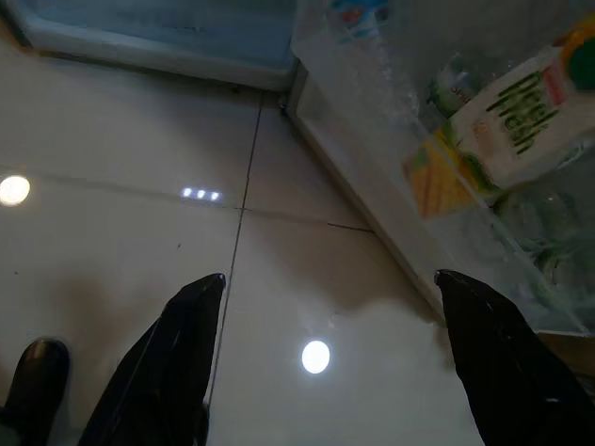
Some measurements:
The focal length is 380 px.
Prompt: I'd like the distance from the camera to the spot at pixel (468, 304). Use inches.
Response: About 3.7 in

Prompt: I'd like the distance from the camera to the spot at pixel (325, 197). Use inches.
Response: About 31.3 in

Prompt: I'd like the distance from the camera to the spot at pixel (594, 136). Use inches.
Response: About 9.7 in

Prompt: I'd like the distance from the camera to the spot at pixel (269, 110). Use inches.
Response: About 32.5 in

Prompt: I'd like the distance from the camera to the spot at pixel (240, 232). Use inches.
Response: About 28.8 in

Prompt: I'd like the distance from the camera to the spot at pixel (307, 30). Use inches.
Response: About 16.3 in

